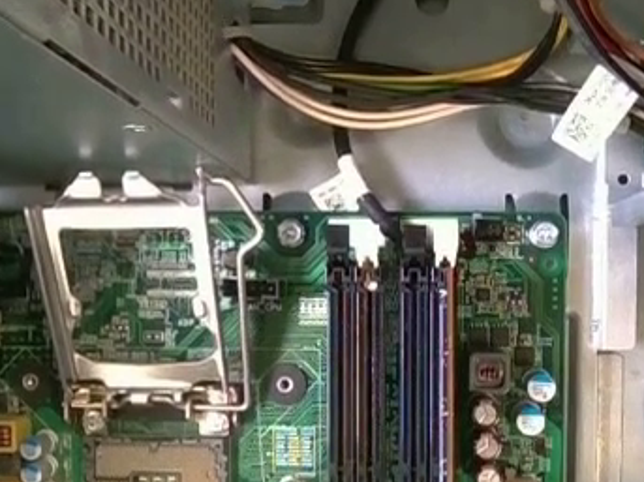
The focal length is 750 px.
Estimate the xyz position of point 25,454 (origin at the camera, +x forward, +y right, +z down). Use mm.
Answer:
(212, -83, 60)

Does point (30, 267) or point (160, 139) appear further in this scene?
point (30, 267)

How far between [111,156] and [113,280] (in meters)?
0.052

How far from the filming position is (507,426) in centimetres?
20.3

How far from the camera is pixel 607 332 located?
207 millimetres

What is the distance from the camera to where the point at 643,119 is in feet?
0.655

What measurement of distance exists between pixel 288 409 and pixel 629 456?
0.105m

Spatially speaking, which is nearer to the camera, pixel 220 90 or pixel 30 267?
pixel 220 90

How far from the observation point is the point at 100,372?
8.37 inches

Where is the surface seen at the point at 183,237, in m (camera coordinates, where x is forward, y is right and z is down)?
(0.219, -0.039, -0.001)

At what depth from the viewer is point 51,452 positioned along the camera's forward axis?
0.718 ft

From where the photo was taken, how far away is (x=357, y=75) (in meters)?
0.214

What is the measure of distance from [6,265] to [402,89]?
124 mm

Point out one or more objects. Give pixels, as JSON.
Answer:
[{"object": "ram", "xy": [442, 391]}]

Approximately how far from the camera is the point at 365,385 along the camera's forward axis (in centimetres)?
20.5

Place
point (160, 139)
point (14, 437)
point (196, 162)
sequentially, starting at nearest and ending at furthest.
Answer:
point (160, 139), point (196, 162), point (14, 437)

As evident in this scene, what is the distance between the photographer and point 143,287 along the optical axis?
22.0 cm

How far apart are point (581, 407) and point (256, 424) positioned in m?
0.096
